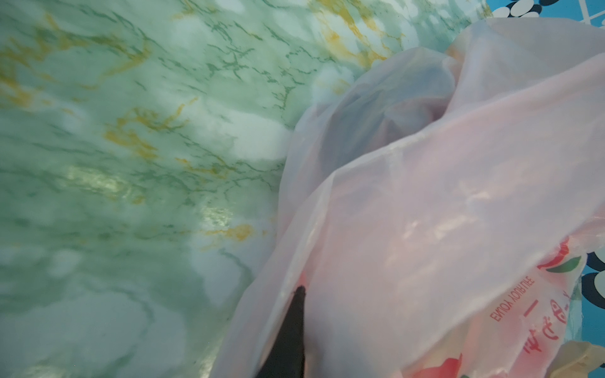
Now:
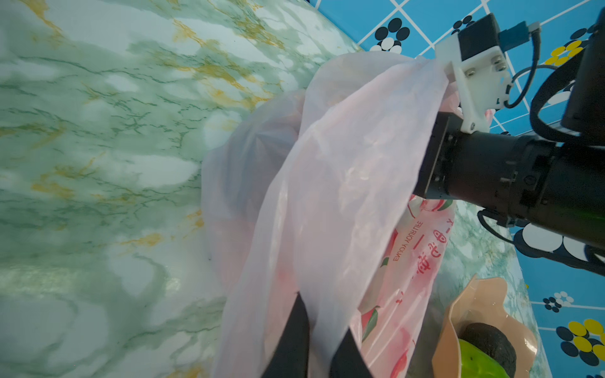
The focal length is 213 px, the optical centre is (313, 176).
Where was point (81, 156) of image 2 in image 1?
[168, 99]
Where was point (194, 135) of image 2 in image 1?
[300, 94]
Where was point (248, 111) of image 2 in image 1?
[362, 72]
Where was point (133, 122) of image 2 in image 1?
[233, 59]
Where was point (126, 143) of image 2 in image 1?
[222, 89]
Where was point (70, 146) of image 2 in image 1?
[156, 81]
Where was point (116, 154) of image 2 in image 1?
[209, 104]
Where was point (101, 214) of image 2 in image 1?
[187, 189]
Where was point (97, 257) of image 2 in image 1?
[178, 248]
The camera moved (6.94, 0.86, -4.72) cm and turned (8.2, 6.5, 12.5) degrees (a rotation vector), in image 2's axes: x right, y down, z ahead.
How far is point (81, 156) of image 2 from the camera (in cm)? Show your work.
Match in image 1: (168, 99)
Lens distortion: small
With the camera's turn undone = (168, 99) rotated by (-8.2, -6.5, -12.5) degrees = (124, 164)
Parallax in x = 124 - 81 = 43 px
Pixels from centre = 124 - 313 = -189 px
Depth = (focal length · move right - pixels from centre · move ahead) / parallax = (213 · 6.94 - (-189) · (-4.72)) / 43 = (1478.22 - 892.08) / 43 = 586.14 / 43 = 13.6 cm
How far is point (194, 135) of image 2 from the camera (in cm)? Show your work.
Match in image 1: (300, 94)
Lens distortion: small
With the camera's turn undone = (300, 94) rotated by (-8.2, -6.5, -12.5) degrees = (263, 133)
Parallax in x = 263 - 194 = 69 px
Pixels from centre = 263 - 313 = -50 px
Depth = (focal length · move right - pixels from centre · move ahead) / parallax = (213 · 6.94 - (-50) · (-4.72)) / 69 = (1478.22 - 236) / 69 = 1242.22 / 69 = 18.0 cm
